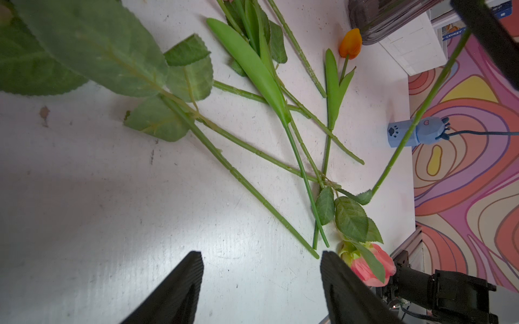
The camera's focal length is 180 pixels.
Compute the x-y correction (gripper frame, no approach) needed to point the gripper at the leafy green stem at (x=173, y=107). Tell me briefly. Slide 6.0 cm left and 6.1 cm up.
